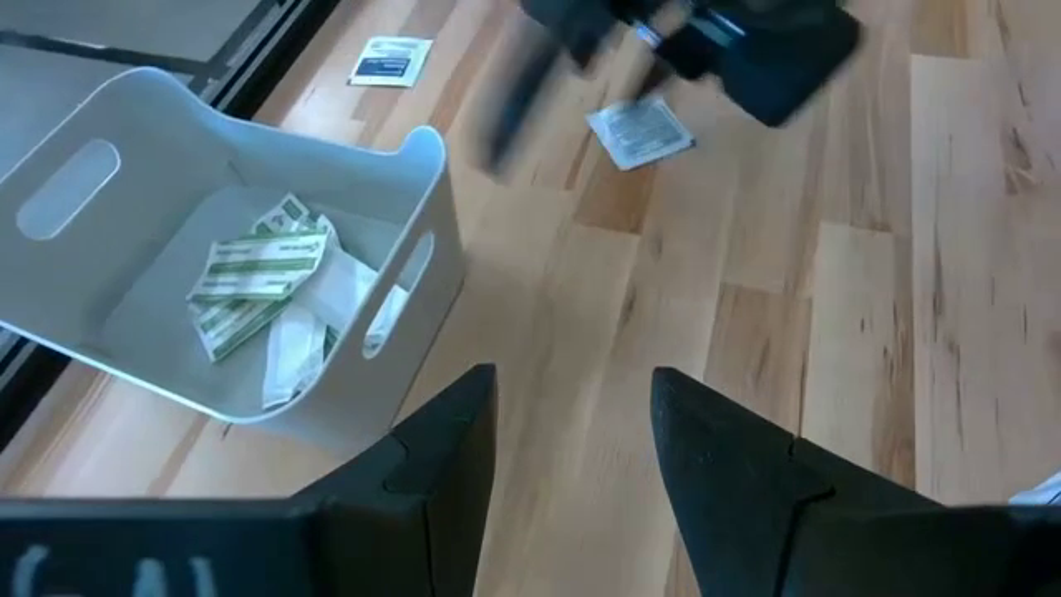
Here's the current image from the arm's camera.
Question: distance the small white square seen at [639, 130] and the bin seen at [120, 206]
Answer: 292 mm

Question: Jaw opening for the small white square seen at [639, 130]?
Answer: 48 mm

